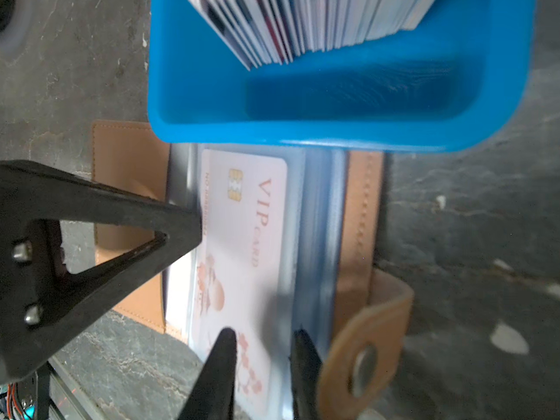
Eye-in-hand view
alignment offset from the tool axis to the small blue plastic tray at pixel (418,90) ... Right 45 millimetres, then up 70 millimetres
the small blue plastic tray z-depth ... 88 millimetres
